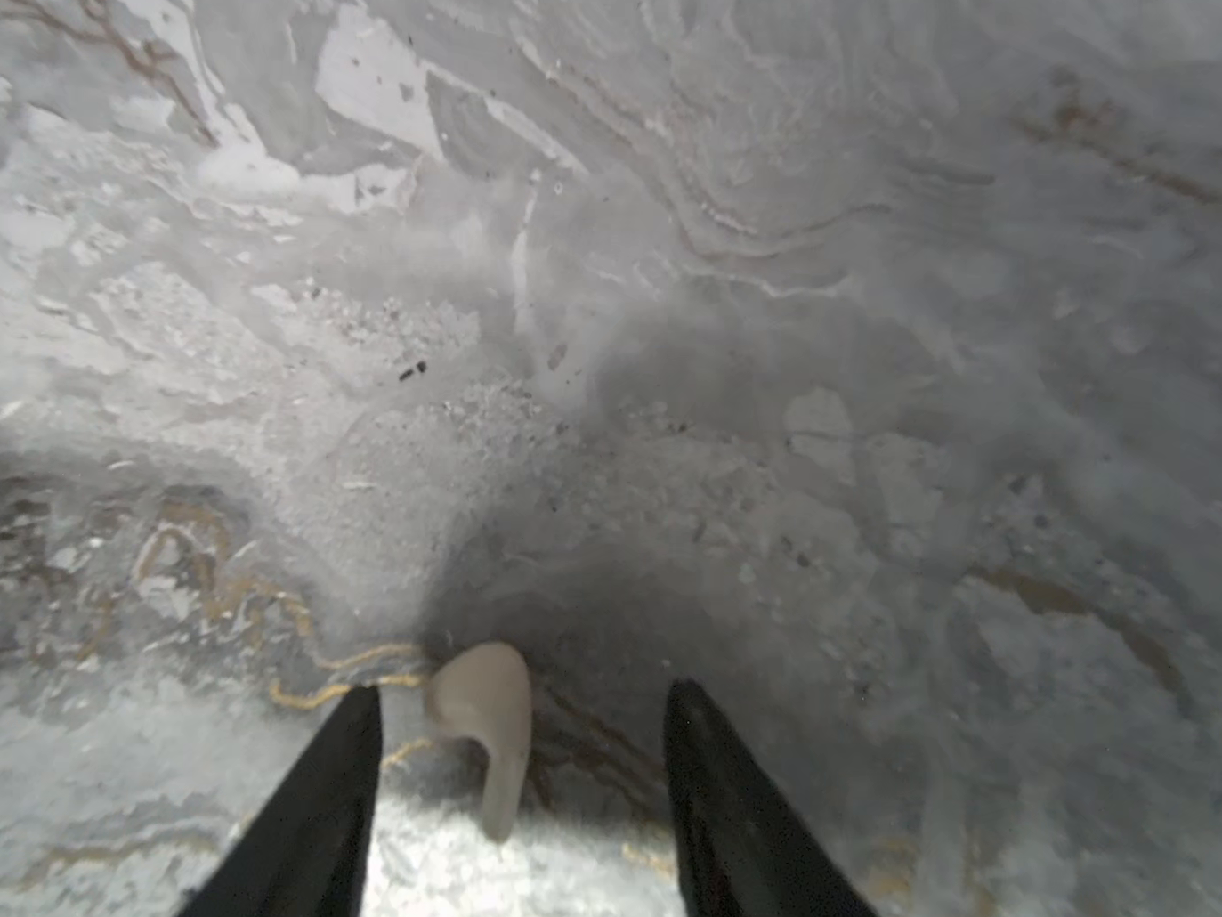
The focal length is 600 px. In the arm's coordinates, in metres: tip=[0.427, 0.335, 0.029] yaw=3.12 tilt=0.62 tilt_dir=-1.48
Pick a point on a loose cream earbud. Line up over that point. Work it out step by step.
Loose cream earbud: pixel (478, 692)
Going straight down, the gripper lands at: (536, 695)
Gap right in the image ≈ -0.010 m
Gap up in the image ≈ 0.002 m
Image right, in the arm's axes = (cos(yaw), sin(yaw)) = (cos(3.12), sin(3.12)) = (-1.000, 0.022)
Image up, in the arm's axes = (-sin(yaw), cos(yaw)) = (-0.022, -1.000)
Move = gap right * image right + gap up * image up = -0.010 * (-1.000, 0.022) + 0.002 * (-0.022, -1.000) = (0.010, -0.002) m
New position = tip + move = (0.427, 0.335) + (0.010, -0.002) = (0.437, 0.333) m
Length of the move = sqrt(0.010^2 + (-0.002)^2) = 0.010 m
Lined up before the move (within 0.02 m)? 0.010 < 0.02, so yes
